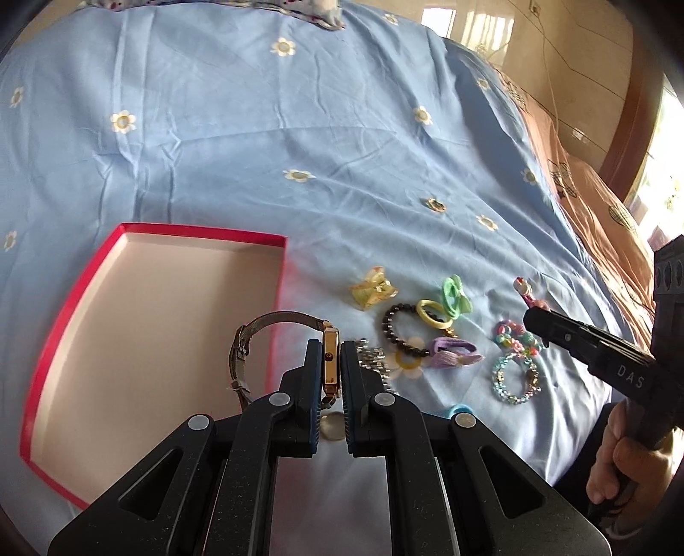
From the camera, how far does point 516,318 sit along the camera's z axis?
258 mm

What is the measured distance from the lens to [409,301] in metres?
0.262

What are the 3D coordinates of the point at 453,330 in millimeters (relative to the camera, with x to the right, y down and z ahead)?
(124, 49, 240)

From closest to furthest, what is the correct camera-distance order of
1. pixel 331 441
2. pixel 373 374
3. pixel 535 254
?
pixel 373 374, pixel 331 441, pixel 535 254

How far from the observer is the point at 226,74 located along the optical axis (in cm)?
33.5

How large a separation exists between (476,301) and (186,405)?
30.8 cm

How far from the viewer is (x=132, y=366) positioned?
0.547 feet

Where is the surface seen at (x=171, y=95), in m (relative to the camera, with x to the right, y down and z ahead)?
(-0.270, -0.317, 0.305)

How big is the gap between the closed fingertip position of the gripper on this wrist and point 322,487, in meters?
0.103

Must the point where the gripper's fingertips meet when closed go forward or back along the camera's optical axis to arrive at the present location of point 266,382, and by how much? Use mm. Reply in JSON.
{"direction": "forward", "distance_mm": 49}

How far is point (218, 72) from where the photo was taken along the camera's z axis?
1.071 ft

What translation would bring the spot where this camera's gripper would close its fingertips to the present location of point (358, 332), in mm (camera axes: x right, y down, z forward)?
(25, 10, 102)

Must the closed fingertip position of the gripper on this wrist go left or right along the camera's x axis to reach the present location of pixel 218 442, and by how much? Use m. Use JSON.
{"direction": "left", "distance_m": 0.033}

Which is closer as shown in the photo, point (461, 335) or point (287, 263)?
point (461, 335)

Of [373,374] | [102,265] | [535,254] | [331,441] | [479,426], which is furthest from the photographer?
[535,254]

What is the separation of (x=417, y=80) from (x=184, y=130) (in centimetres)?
50.3

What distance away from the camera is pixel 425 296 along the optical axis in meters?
0.269

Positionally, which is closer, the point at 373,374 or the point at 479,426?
the point at 479,426

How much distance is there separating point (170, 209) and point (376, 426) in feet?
1.129

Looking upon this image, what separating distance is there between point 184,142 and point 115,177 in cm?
13.2

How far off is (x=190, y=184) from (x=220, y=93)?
0.614ft

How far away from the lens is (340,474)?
5.67 inches

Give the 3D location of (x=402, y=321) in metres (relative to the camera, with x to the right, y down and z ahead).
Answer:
(0.071, 0.039, 0.247)

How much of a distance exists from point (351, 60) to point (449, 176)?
32.5cm

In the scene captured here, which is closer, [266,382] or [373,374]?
[373,374]

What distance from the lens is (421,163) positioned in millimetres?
470

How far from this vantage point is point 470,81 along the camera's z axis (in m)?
0.494
